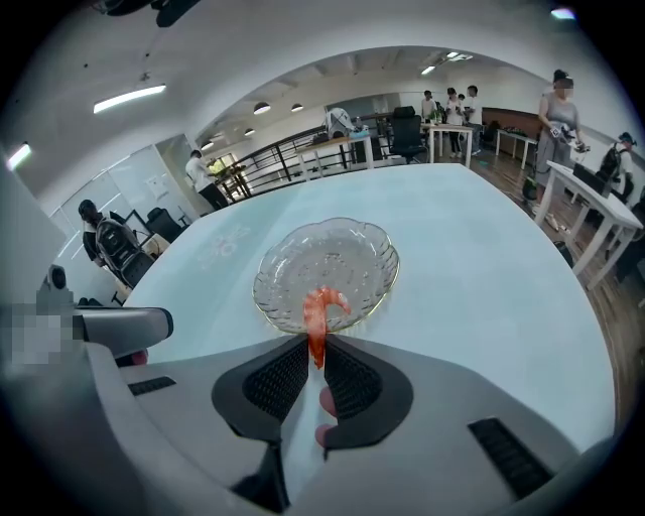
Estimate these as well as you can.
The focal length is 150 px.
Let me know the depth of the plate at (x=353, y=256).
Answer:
approx. 185 millimetres
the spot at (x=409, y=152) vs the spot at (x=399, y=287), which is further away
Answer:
the spot at (x=409, y=152)
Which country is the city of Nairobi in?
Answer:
Kenya
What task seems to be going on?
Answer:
The gripper is moving a shrimp to or from a glass plate.
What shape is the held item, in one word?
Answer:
Curved
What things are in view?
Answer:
Shrimp, glass plate, gripper, tables, chairs, people, ceiling lights
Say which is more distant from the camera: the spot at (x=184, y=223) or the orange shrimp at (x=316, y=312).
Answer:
the spot at (x=184, y=223)
